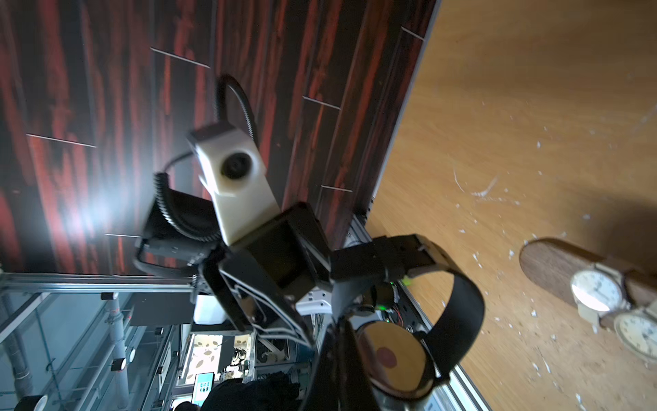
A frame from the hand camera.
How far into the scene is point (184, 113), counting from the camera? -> 0.562 meters
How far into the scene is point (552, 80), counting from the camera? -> 0.319 meters
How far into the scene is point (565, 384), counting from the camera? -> 0.270 meters
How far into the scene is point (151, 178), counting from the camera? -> 0.606 meters
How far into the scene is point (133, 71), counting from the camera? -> 0.507 meters
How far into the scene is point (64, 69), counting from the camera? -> 0.479 meters
